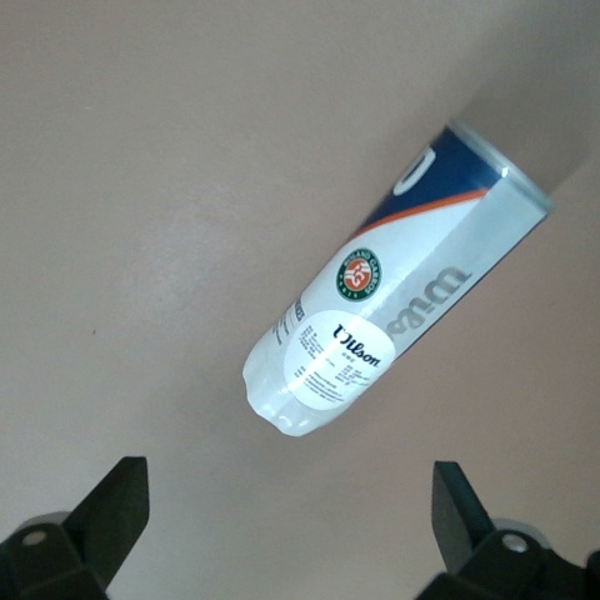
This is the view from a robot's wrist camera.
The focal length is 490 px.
* **fingertip-to-can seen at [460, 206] lateral offset:** 0.079m right
* **up/down move to align with the can (tool frame):** 0.104m up
* **the can z-depth:** 0.240m
